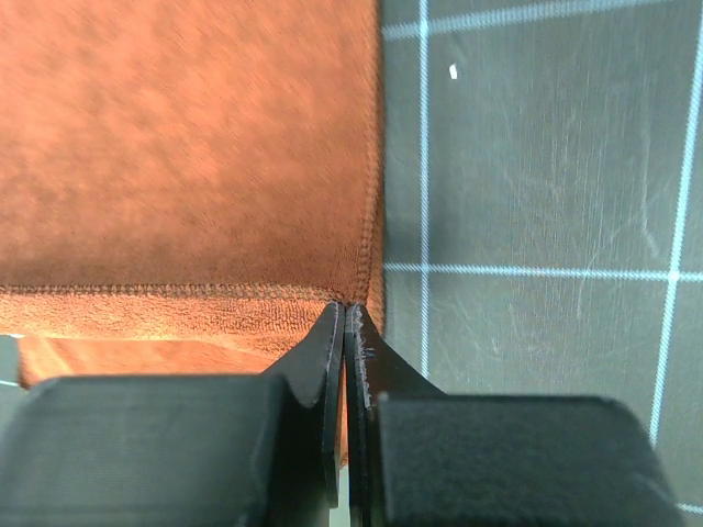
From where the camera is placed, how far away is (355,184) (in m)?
0.208

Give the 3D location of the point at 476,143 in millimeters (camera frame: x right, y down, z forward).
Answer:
(55, -54, 192)

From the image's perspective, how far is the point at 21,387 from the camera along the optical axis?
33.5cm

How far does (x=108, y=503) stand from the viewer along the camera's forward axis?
2.8 cm

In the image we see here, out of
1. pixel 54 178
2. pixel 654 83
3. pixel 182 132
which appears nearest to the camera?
pixel 654 83

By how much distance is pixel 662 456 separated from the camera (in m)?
0.194

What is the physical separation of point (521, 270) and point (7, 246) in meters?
0.309

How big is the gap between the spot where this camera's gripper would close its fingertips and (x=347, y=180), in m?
0.083

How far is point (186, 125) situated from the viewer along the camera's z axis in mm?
232

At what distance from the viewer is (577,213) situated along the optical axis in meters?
0.184

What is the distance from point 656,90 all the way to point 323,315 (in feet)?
0.514

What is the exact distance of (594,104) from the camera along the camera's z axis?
17.4 centimetres

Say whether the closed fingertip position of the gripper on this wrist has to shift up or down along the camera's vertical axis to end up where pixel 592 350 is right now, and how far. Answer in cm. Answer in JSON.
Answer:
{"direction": "down", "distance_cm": 2.2}

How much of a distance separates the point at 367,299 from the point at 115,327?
0.416 feet

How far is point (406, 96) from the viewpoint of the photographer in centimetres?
19.8

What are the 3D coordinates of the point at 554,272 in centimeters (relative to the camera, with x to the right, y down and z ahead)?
(9.0, 0.4, 19.3)

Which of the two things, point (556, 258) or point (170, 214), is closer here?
point (556, 258)

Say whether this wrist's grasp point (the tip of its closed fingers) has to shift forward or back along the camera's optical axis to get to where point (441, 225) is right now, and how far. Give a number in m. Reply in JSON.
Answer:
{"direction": "forward", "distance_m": 0.056}

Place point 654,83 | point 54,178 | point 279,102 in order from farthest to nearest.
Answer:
point 54,178 > point 279,102 > point 654,83

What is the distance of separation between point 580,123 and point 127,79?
0.233 meters

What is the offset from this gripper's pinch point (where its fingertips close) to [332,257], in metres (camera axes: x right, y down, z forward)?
(-0.008, -0.021, 0.069)

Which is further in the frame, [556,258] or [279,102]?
[279,102]

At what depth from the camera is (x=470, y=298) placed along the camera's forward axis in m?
0.208

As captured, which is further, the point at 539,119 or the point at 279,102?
the point at 279,102

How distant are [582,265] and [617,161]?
45 millimetres

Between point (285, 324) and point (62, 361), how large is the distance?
0.754 feet

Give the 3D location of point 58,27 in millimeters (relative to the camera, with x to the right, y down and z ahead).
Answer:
(-171, -136, 247)
